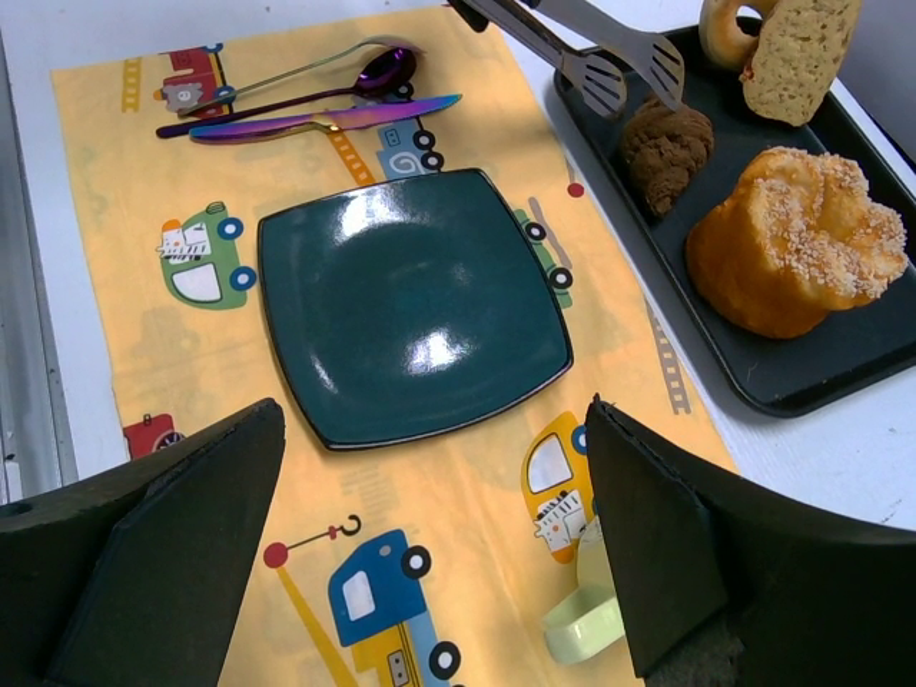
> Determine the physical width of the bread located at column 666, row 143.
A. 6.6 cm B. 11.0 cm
A
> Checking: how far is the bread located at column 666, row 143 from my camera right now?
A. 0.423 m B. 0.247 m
A
